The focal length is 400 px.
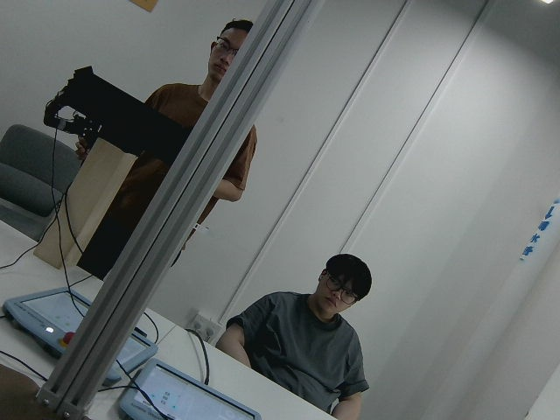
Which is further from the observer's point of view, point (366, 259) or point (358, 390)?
point (366, 259)

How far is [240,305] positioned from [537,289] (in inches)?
65.28

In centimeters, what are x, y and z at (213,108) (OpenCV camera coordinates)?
(-8.8, -13.0, 52.7)

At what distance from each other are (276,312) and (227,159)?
3.696 ft

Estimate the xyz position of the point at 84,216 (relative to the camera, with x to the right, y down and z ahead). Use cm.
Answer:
(-57.3, 2.3, 117.8)

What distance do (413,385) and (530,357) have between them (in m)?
0.746

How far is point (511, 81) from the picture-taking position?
96.32 inches

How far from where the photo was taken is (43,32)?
2454 millimetres

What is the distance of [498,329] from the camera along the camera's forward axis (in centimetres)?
217.2

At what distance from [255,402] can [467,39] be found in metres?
2.374

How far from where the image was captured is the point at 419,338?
2.479m

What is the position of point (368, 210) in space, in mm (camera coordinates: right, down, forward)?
(531, 11, 2453)

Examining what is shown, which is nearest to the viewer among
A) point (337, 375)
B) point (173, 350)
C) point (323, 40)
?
point (173, 350)

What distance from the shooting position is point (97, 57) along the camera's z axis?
2457mm

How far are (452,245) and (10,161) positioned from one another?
2.613m

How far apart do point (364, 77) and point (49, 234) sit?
193.2 centimetres

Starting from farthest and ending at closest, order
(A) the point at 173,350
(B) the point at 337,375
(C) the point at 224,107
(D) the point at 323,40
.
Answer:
(D) the point at 323,40 > (B) the point at 337,375 > (A) the point at 173,350 > (C) the point at 224,107

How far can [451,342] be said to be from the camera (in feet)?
8.127

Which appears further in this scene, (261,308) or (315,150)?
(315,150)

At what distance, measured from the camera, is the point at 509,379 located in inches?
79.01

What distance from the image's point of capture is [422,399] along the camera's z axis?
97.74 inches

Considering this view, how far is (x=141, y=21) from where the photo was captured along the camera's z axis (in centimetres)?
245.1

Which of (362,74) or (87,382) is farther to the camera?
(362,74)
